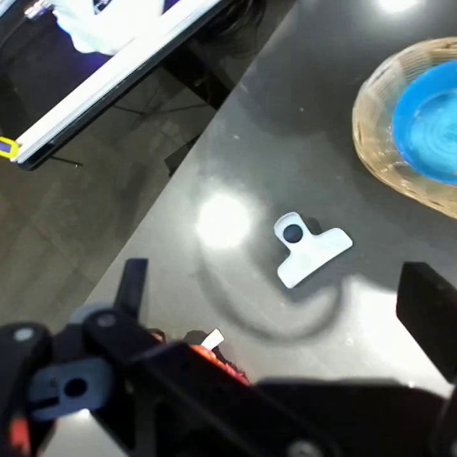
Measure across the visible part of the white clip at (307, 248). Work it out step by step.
Actual size ≈ 7.3 cm
Endpoints: (284, 214), (321, 267)
Size in pixels = √((321 - 284)² + (267 - 214)²) = 65 px
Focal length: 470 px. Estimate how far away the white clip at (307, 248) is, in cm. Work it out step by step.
Depth = focal length × actual size / size in pixels = 470 × 7.3 / 65 = 52.8 cm
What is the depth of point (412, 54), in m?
0.457
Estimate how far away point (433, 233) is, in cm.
49.3
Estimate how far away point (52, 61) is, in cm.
79.0
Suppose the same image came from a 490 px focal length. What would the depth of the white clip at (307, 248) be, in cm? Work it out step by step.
Depth = focal length × actual size / size in pixels = 490 × 7.3 / 65 = 55.0 cm
